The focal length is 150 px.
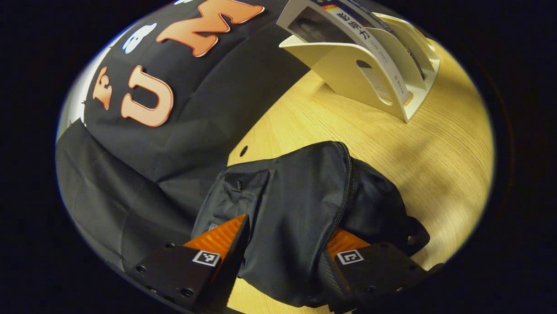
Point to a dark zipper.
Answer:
(347, 191)

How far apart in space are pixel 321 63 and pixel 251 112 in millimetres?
477

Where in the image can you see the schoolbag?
(297, 212)

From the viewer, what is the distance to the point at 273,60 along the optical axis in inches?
18.93

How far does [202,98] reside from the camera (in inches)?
20.91

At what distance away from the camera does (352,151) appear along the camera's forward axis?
20.8 cm

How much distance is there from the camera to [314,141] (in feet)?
0.955

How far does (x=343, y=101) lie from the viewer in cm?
28.2

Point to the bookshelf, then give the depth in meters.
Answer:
(347,74), 0.177 meters

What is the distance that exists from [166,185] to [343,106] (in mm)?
1042

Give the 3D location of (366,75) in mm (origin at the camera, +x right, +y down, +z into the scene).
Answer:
(119, -125, 142)

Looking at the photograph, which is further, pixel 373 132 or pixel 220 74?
pixel 220 74

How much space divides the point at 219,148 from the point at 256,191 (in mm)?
536

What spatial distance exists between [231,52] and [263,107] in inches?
12.97

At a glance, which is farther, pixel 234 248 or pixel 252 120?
pixel 252 120

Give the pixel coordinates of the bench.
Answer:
(420,147)

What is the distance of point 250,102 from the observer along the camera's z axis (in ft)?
1.968

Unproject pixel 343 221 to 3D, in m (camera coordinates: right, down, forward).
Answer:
(0.065, 0.071, 0.122)

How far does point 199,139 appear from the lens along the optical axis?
667 mm

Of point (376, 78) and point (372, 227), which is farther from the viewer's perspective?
point (376, 78)

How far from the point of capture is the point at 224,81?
1.654 ft
